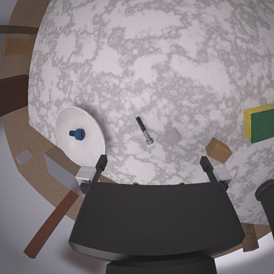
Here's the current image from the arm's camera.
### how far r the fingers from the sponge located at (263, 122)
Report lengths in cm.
22.0cm

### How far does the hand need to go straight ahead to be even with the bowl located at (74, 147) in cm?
15.4cm

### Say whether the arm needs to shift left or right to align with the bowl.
left

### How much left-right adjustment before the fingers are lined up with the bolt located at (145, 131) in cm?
left 1.3cm

